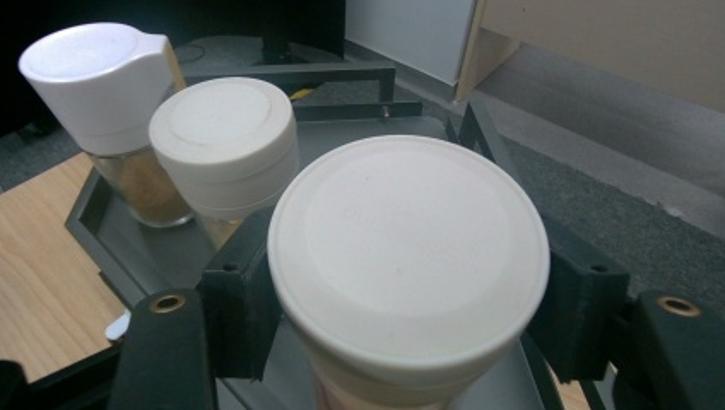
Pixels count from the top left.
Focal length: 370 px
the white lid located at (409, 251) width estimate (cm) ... 5
